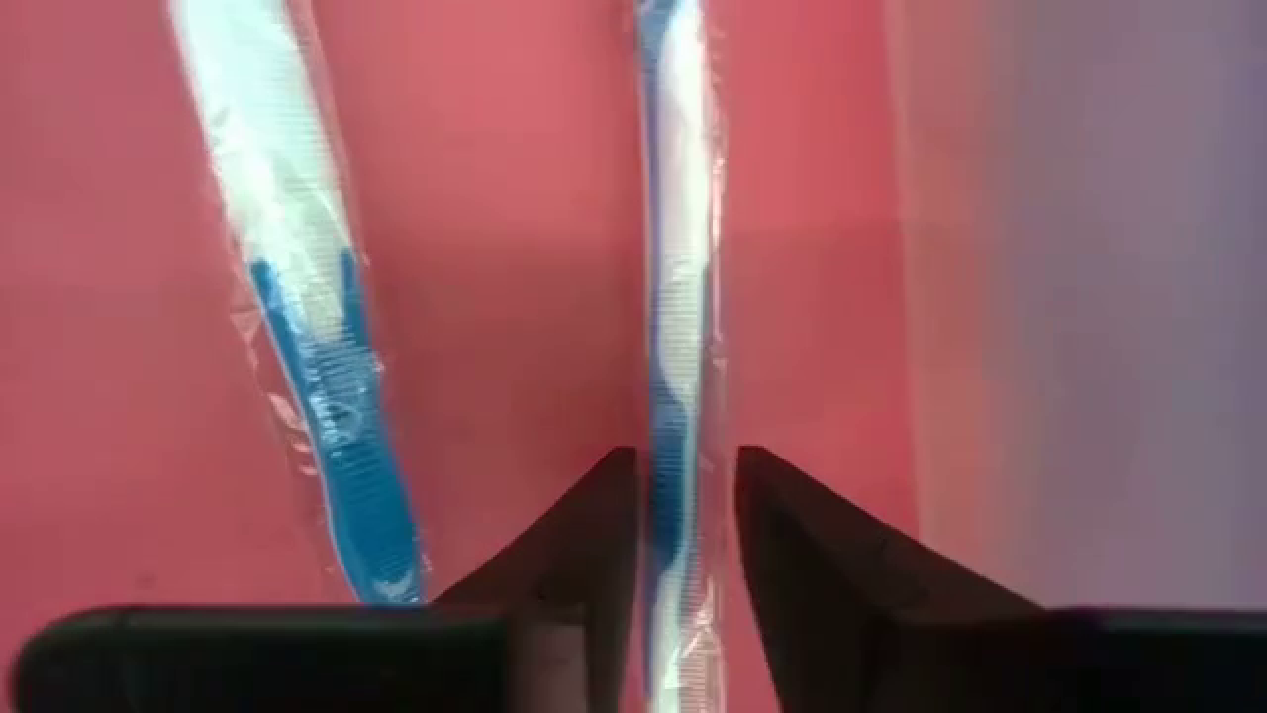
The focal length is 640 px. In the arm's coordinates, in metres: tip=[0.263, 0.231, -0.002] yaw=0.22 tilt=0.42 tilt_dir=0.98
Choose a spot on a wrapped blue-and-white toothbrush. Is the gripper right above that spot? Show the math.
Wrapped blue-and-white toothbrush: pixel (676, 298)
Spot straight below the gripper: (696, 474)
Offset right in the image: about -0.005 m
Offset up in the image: about 0.030 m
Image right, in the arm's axes = (cos(yaw), sin(yaw)) = (cos(0.22), sin(0.22)) = (0.976, 0.218)
Image up, in the arm's axes = (-sin(yaw), cos(yaw)) = (-0.218, 0.976)
Move = offset right * image right + offset up * image up = -0.005 * (0.976, 0.218) + 0.030 * (-0.218, 0.976) = (-0.011, 0.028) m
Goal = tip + move = (0.263, 0.231) + (-0.011, 0.028) = (0.252, 0.259) m
Length of the move = sqrt((-0.011)^2 + 0.028^2) = 0.030 m
Lined up (within 0.02 m)? 0.030 >= 0.02, so no
